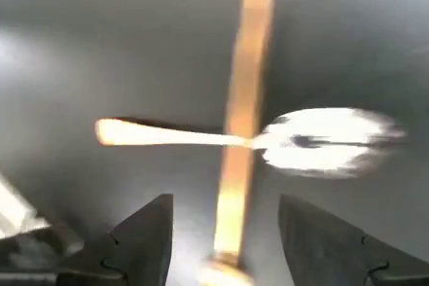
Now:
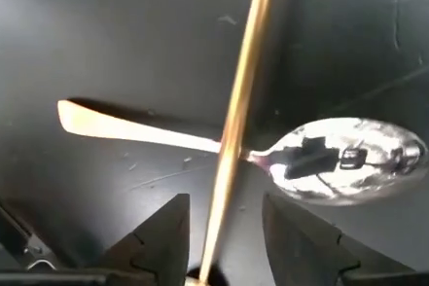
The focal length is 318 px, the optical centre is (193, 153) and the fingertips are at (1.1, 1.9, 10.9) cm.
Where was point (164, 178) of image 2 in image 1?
[186, 174]
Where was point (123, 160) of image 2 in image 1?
[152, 164]
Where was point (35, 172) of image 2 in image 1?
[79, 185]
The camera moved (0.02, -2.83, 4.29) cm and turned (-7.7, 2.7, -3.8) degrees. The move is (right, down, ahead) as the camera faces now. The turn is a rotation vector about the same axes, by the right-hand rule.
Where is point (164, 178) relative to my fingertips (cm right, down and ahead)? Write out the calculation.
Same point in image 1: (186, 174)
Lens distortion: small
With the camera's turn undone = (186, 174) rotated by (7.7, -2.7, 3.8) degrees = (171, 130)
Parallax in y = 130 - 178 = -48 px
Pixels from centre = 130 - 153 = -23 px
Depth = (focal length * move down - pixels from centre * move ahead) / parallax = (318 * (-2.83) - (-23) * 4.29) / (-48) = (-899.94 - (-98.67)) / (-48) = -801.27 / (-48) = 16.7 cm
Right of the camera = (x - centre x) * depth / focal length = (164 - 193) * 16.7 / 318 = -1.5 cm
Down from the camera = (y - centre y) * depth / focal length = (178 - 153) * 16.7 / 318 = 1.3 cm
Offset = (right, down, depth) - fingertips = (-1.5, 1.3, 16.7) - (1.1, 1.9, 10.9) = (-2.6, -0.6, 5.8) cm
Would closing now pinch that exact spot? no
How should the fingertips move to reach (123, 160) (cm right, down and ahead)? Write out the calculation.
Same point in image 1: (152, 164)
Lens distortion: small
With the camera's turn undone = (152, 164) rotated by (7.7, -2.7, 3.8) degrees = (137, 118)
Parallax in y = 118 - 160 = -42 px
Pixels from centre = 118 - 153 = -35 px
Depth = (focal length * move down - pixels from centre * move ahead) / parallax = (318 * (-2.83) - (-35) * 4.29) / (-42) = (-899.94 - (-150.15)) / (-42) = -749.79 / (-42) = 17.9 cm
Right of the camera = (x - centre x) * depth / focal length = (123 - 193) * 17.9 / 318 = -3.9 cm
Down from the camera = (y - centre y) * depth / focal length = (160 - 153) * 17.9 / 318 = 0.4 cm
Offset = (right, down, depth) - fingertips = (-3.9, 0.4, 17.9) - (1.1, 1.9, 10.9) = (-5.0, -1.5, 7.0) cm
Would closing now pinch that exact spot? no
